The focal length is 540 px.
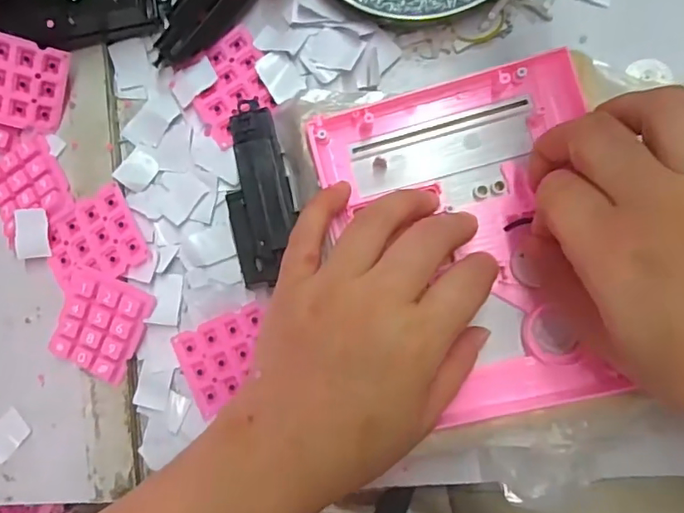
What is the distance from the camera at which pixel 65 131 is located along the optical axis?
312mm

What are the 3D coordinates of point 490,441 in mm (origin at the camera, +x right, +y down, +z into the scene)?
(69, 88, 273)

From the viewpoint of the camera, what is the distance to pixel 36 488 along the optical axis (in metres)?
0.308

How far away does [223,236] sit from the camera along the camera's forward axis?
0.995 feet

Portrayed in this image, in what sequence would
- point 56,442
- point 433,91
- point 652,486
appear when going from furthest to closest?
point 652,486, point 56,442, point 433,91

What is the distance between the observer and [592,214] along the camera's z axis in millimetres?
219

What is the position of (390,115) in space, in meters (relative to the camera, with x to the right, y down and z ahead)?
(0.024, -0.074, 0.283)

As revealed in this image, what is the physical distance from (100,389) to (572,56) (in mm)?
311

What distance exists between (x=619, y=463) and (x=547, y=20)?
0.239 m

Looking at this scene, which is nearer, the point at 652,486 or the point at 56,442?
the point at 56,442

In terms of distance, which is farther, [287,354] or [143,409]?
[143,409]

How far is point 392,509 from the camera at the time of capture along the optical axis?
1.182ft

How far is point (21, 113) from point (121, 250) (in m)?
0.104

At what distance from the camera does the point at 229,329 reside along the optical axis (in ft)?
1.004

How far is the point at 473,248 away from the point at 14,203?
0.872 feet

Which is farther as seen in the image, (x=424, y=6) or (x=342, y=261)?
(x=424, y=6)

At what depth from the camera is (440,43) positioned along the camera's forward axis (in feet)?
1.022

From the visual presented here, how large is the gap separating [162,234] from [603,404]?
244mm

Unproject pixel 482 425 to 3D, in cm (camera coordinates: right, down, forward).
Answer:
(6.6, 8.1, 27.3)

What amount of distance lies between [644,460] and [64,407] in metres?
0.320

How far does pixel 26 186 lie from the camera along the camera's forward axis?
30.1 centimetres

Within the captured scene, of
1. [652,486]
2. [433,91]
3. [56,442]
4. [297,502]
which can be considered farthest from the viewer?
[652,486]

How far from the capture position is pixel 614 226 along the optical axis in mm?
213
